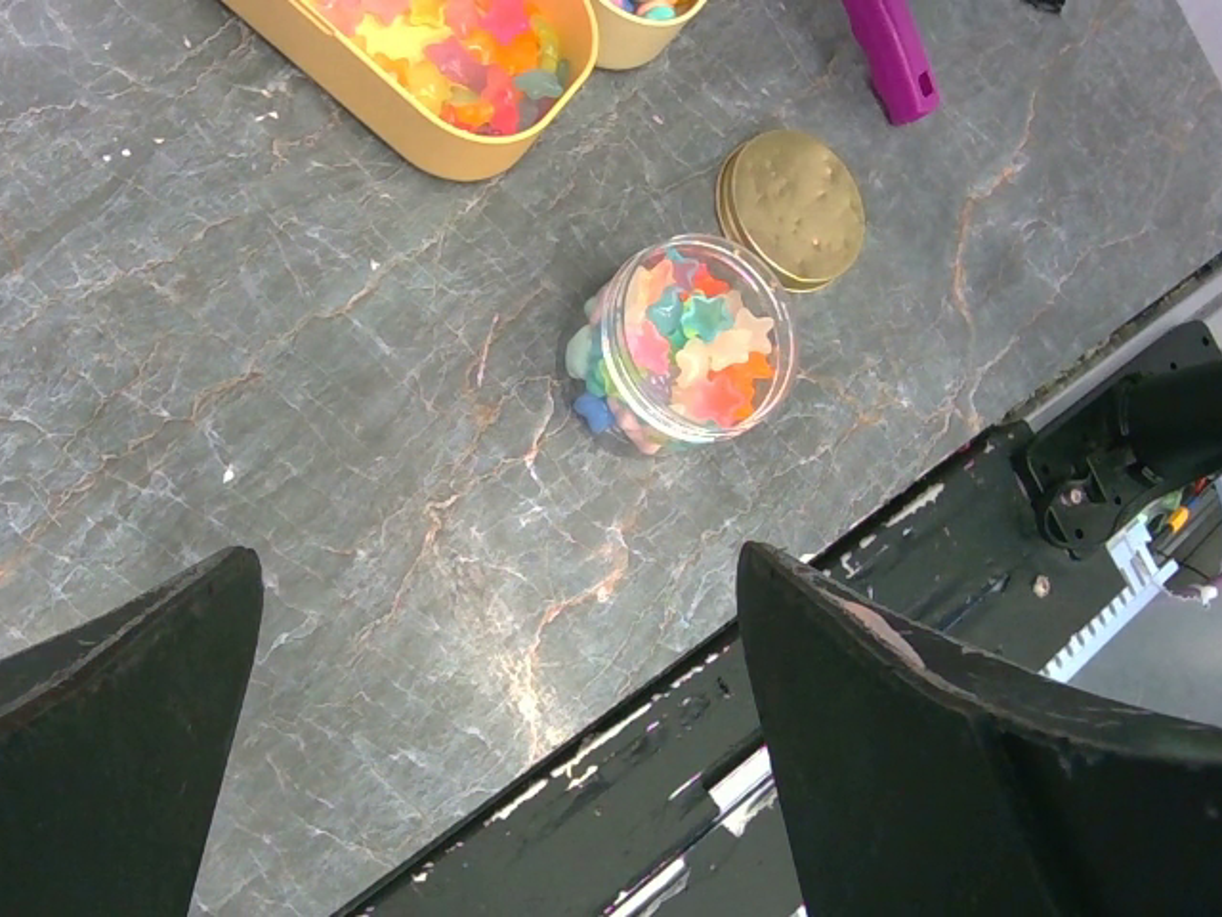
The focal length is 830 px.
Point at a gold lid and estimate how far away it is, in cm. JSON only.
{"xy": [787, 190], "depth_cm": 41.5}
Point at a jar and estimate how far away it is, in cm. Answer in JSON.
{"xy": [680, 354], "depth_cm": 33.1}
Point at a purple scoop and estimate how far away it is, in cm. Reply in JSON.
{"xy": [888, 62], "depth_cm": 44.2}
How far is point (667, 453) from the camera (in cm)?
37.1
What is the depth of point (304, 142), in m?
0.34
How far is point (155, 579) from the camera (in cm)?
29.7
